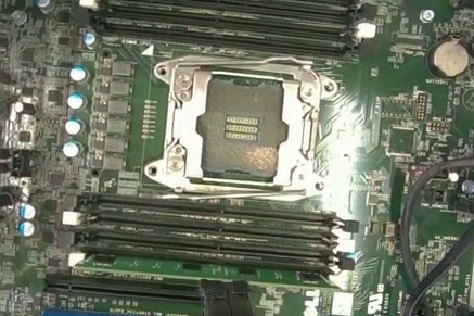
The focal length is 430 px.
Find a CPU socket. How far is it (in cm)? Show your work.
Location: (242, 122)
Edges: (239, 193), (242, 60)
Span in the image = √((242 - 239)² + (193 - 60)²) = 133 px
Actual span ≈ 7.5 cm
Depth = focal length · actual span / span in the image = 430 · 7.5 / 133 = 24.2 cm
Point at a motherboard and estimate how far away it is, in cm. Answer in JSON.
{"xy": [195, 122], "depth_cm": 23.5}
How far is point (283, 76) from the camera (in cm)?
23.8
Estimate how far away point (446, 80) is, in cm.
24.4
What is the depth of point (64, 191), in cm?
24.1
